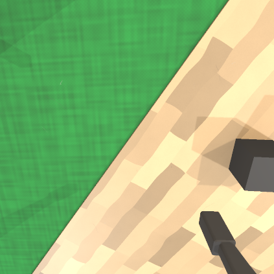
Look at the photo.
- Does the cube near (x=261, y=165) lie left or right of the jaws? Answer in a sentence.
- For alignment with the cube near (x=261, y=165), the direction of travel is right.
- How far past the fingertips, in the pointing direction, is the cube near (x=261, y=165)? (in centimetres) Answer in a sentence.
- The remaining forward travel before the fingers are even with the cube near (x=261, y=165) is 6.1 centimetres.
